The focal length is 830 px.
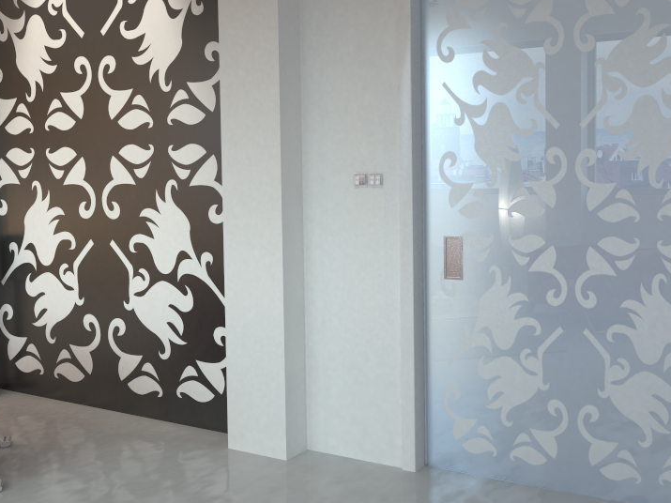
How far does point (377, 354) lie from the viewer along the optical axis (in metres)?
4.40

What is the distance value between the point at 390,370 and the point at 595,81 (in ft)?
5.80

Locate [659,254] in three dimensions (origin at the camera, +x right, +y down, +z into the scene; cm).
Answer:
(144, 1, 368)

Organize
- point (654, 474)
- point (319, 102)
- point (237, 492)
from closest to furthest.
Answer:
point (654, 474), point (237, 492), point (319, 102)

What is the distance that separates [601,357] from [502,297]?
54 cm

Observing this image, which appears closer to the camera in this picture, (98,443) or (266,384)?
(266,384)

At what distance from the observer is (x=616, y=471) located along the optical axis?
12.7 feet

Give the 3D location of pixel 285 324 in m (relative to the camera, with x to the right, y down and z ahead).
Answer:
(-0.26, 0.39, 4.47)

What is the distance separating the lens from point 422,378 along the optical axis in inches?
172

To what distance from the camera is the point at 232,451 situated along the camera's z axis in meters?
4.68

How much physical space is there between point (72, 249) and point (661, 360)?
3732 mm

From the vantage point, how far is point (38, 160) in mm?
5675

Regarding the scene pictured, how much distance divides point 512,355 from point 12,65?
155 inches

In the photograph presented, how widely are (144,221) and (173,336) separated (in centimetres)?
74

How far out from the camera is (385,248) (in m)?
4.31

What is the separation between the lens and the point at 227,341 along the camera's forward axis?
4673mm

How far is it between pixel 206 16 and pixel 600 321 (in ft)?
9.06

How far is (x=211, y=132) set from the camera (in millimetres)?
4854

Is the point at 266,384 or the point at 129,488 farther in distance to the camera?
the point at 266,384

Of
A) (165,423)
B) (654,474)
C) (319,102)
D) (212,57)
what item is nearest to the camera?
(654,474)

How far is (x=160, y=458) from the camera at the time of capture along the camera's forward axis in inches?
181

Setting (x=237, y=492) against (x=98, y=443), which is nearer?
(x=237, y=492)

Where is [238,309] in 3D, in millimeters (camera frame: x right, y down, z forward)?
(-531, 316, 4607)
